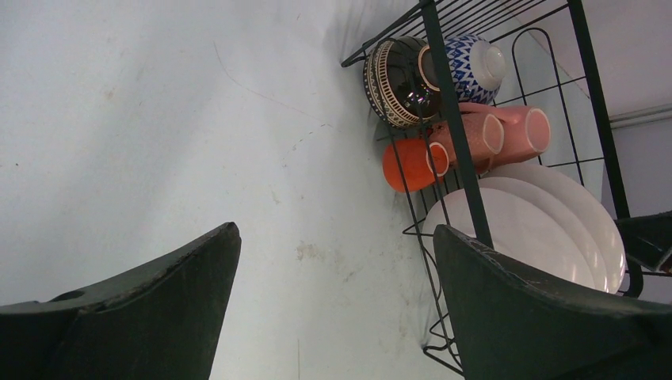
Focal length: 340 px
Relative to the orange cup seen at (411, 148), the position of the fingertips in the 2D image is lower.
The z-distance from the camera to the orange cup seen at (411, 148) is 377 millimeters.
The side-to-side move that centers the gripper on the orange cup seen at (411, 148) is 84 millimeters to the right.
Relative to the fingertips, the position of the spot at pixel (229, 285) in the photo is lower.
